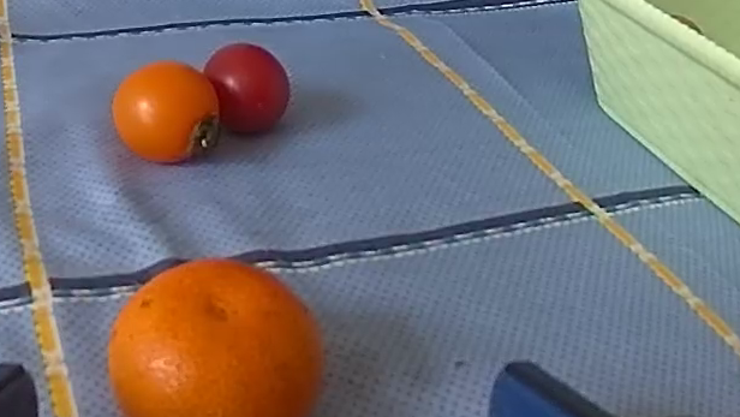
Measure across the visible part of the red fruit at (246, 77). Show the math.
Physical size: about 2.8 cm
Opposite edges: (235, 42), (265, 132)
Apparent size = sqrt((265 - 235)^2 + (132 - 42)^2) = 95 px
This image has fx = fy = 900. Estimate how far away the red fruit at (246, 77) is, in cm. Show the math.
Distance from the camera = focal length * physical size / apparent size = 900 * 2.8 / 95 = 26.5 cm
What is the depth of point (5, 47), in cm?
32.3
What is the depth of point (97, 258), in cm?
21.4
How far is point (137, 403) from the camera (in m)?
0.15
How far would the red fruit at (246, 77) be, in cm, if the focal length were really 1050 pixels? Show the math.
Distance from the camera = focal length * physical size / apparent size = 1050 * 2.8 / 95 = 30.9 cm
